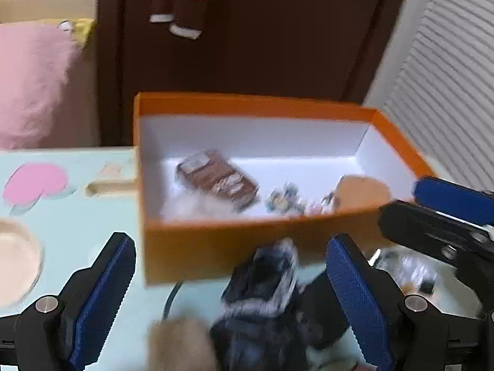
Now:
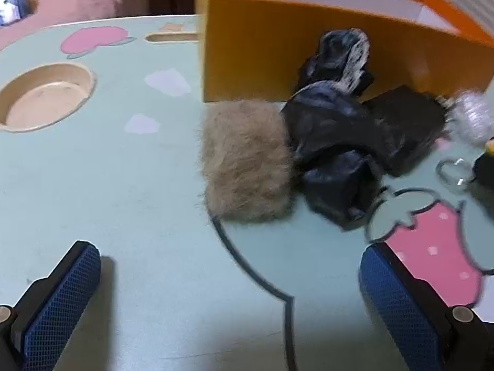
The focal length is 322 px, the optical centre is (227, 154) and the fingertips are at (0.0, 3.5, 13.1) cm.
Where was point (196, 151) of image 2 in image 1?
[143, 357]
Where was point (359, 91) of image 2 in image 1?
[286, 308]
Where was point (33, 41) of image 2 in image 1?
out of view
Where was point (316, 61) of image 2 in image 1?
[248, 277]
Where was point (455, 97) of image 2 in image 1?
[390, 247]
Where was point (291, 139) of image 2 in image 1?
[221, 367]
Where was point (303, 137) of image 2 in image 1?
[232, 364]
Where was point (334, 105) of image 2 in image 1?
[261, 330]
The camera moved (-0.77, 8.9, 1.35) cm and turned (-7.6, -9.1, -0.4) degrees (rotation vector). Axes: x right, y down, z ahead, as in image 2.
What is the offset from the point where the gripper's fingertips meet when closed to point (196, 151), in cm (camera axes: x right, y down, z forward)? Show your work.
In image 1: (143, 357)
Lens distortion: too large to triangulate
Depth by eye: about 16.2 cm
Right of the camera = (x - centre x) * depth / focal length = (196 - 227) * 16.2 / 322 = -1.6 cm
Down from the camera = (y - centre y) * depth / focal length = (151 - 154) * 16.2 / 322 = -0.2 cm
Offset = (right, down, depth) - fingertips = (-1.6, -0.2, 16.2) - (0.0, 3.5, 13.1) = (-1.6, -3.7, 3.1) cm
Between the fingers? no
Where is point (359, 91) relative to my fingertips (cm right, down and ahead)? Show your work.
In image 1: (286, 308)
Lens distortion: too large to triangulate
Depth by eye: about 14.0 cm
Right of the camera: about 6.2 cm
Down from the camera: about -2.9 cm
Offset = (right, down, depth) - fingertips = (6.2, -2.9, 14.0) - (0.0, 3.5, 13.1) = (6.2, -6.4, 0.9) cm
Between the fingers? no
